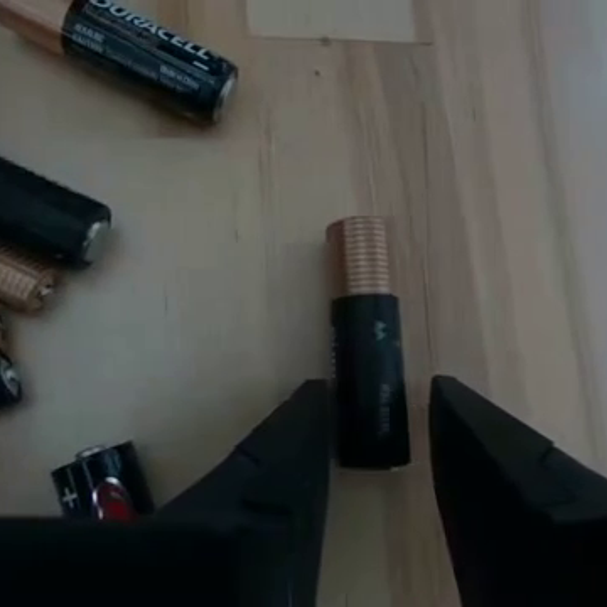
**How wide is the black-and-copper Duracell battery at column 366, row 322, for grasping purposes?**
0.013 metres

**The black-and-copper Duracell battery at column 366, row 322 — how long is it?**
0.048 metres

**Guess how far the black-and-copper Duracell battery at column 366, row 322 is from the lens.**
0.105 metres

